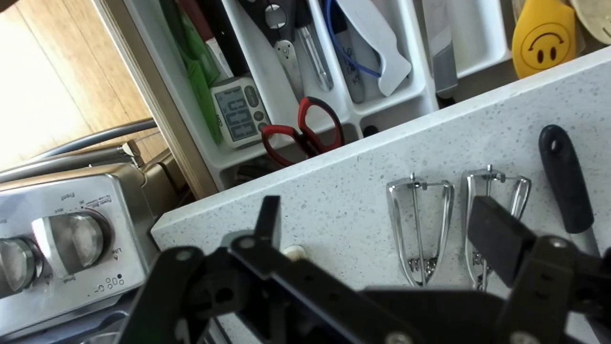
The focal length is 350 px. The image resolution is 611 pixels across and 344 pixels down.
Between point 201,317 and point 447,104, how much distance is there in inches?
15.79

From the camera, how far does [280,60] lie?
1.407ft

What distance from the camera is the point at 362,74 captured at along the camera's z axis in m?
0.44

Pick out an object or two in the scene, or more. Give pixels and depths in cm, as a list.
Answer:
- speckled counter (334, 205): 33.5 cm
- ice cream scoop (418, 229): 33.0 cm
- marker pen (351, 69): 42.9 cm
- black-handled turner (568, 181): 31.4 cm

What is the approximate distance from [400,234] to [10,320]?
374mm

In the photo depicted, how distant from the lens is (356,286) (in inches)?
14.40

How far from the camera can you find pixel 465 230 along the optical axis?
0.34m

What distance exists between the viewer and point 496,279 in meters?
0.35

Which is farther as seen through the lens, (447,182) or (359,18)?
(359,18)

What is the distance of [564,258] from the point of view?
107 millimetres

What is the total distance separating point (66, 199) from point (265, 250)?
0.30 meters

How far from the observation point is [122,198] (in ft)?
1.05

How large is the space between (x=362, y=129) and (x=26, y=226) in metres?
0.36

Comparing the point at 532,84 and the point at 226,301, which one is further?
the point at 532,84

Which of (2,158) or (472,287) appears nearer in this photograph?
(472,287)

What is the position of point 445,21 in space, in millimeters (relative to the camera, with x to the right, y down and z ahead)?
(156, -172, 398)

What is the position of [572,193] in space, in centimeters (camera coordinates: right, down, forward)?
(24.0, 1.9, 31.8)

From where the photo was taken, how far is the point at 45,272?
32.4 cm
